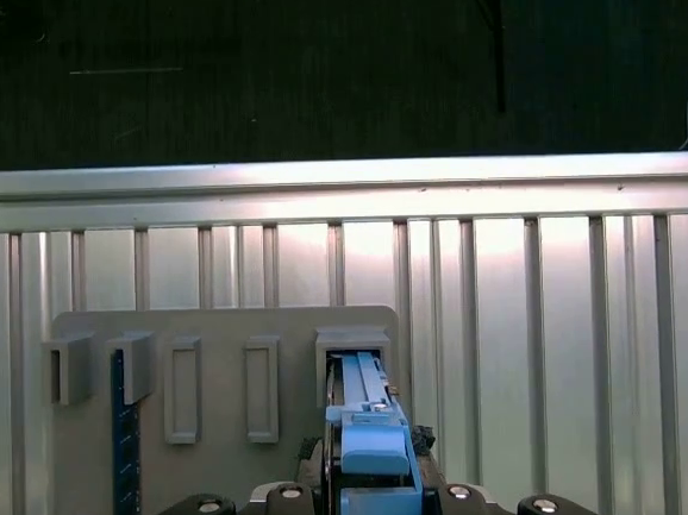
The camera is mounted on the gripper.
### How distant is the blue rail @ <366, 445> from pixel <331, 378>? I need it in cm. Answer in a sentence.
The blue rail @ <366, 445> lies at a distance from pixel <331, 378> of about 9.3 cm.

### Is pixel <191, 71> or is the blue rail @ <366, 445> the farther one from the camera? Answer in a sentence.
Between the blue rail @ <366, 445> and pixel <191, 71>, the one that lies farther from the camera is pixel <191, 71>.

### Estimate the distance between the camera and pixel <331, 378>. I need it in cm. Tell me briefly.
The camera is separated from pixel <331, 378> by 22.0 cm.

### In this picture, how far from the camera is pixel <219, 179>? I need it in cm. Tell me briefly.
The distance between the lens and pixel <219, 179> is 28.4 cm.

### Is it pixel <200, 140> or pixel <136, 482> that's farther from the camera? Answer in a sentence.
Measured from the camera, the farther of pixel <200, 140> and pixel <136, 482> is pixel <200, 140>.

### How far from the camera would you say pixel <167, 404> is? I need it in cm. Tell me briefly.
The photo places pixel <167, 404> at a depth of 26.5 cm.

